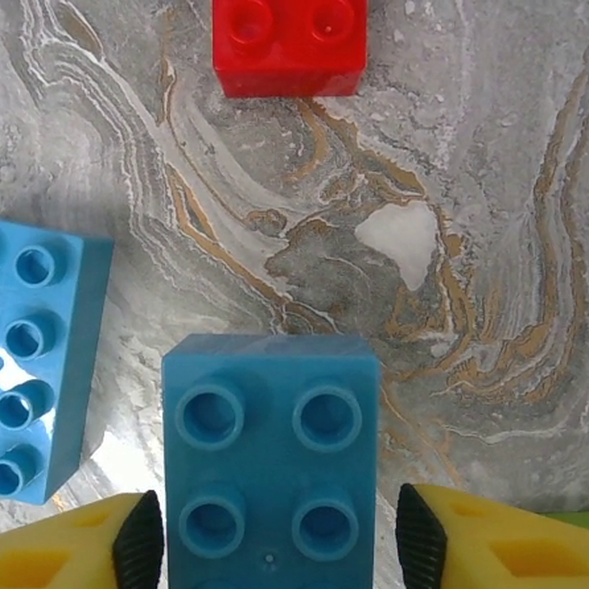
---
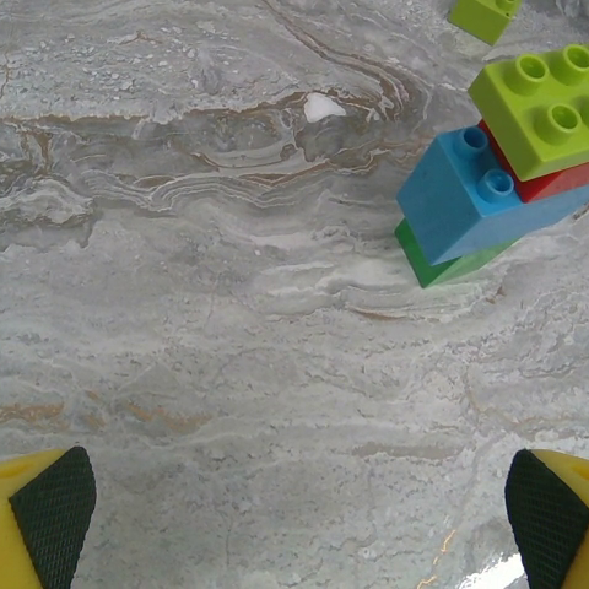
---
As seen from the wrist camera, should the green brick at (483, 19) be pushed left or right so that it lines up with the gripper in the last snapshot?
left
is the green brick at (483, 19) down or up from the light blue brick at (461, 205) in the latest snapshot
up
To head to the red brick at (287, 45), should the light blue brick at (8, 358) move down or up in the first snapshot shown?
up
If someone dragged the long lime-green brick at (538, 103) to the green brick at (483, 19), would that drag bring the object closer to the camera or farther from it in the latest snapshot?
farther
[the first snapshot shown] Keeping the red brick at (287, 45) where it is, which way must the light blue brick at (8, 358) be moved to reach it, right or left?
right
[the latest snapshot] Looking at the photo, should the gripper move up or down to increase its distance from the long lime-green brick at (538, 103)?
down
